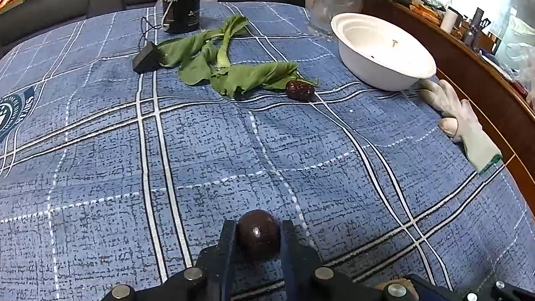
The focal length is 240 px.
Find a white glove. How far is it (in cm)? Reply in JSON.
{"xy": [462, 128], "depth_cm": 20.8}
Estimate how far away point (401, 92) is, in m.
0.26
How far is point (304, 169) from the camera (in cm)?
16.4
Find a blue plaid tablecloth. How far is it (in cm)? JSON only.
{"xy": [220, 155], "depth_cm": 15.8}
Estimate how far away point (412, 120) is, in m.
0.23
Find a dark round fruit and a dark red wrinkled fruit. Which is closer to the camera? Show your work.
Dark round fruit: pixel (258, 237), depth ≈ 11.1 cm
Dark red wrinkled fruit: pixel (299, 91), depth ≈ 21.0 cm
Depths: 11.1 < 21.0
Closer: dark round fruit
